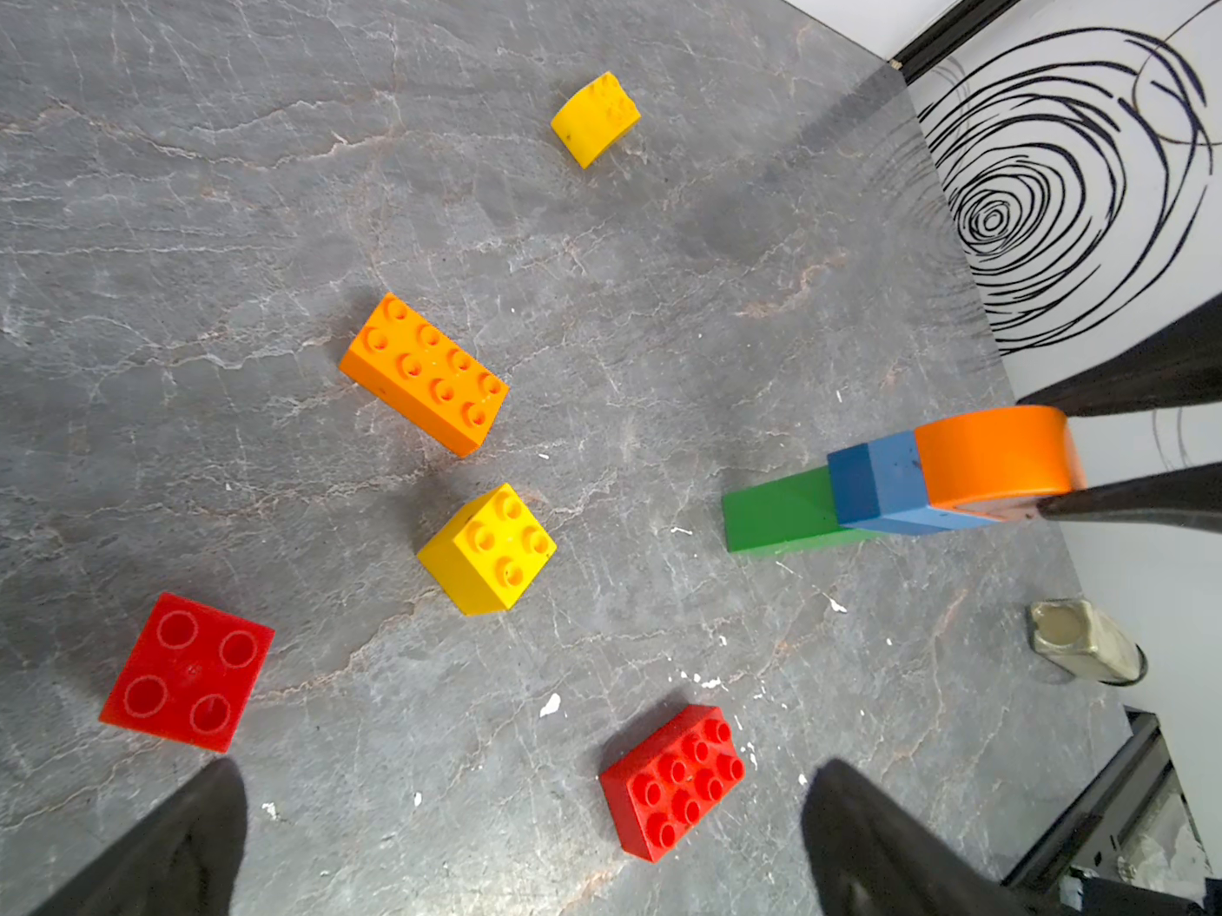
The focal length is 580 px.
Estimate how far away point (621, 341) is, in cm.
32.7
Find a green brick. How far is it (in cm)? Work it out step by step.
Pixel: (782, 517)
Endpoints: (794, 475), (805, 548)
Size in the image = sqrt((805 - 794)**2 + (548 - 475)**2) = 74 px
Actual size ~ 3.5 cm
Depth = focal length * actual size / size in the image = 580 * 3.5 / 74 = 27.4 cm
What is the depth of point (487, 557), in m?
0.208
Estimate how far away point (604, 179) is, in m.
0.356
